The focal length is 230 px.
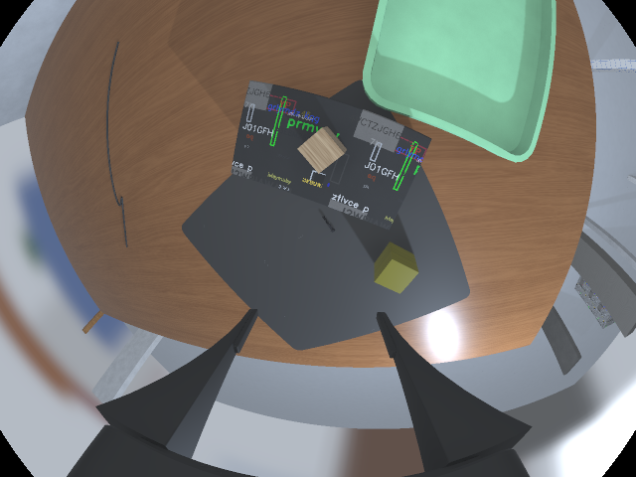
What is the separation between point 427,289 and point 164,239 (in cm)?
40.1

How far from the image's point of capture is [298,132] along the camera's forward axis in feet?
0.492

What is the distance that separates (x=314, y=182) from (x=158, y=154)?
0.784ft

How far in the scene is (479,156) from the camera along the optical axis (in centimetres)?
18.0

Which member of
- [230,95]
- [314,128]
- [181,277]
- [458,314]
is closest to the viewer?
[314,128]

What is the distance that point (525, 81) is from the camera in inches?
4.84

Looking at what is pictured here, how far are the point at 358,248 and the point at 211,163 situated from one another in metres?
0.198

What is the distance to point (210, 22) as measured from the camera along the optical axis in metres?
0.153

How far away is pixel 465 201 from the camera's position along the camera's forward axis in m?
0.205

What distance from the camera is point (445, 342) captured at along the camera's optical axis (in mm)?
313

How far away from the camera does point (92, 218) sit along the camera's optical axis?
0.355m

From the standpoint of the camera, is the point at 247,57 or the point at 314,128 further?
the point at 247,57

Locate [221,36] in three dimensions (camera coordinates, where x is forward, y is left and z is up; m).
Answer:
(0.163, 0.103, 0.215)

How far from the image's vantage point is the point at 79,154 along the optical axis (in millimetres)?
275

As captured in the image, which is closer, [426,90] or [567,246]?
[426,90]

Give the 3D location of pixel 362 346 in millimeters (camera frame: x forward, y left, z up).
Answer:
(348, -73, -178)

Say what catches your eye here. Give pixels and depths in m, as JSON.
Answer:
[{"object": "cube", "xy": [322, 149], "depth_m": 0.133}, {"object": "tray", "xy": [466, 68], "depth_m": 0.138}, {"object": "box", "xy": [350, 179], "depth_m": 0.160}]

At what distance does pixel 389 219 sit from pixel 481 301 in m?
0.225
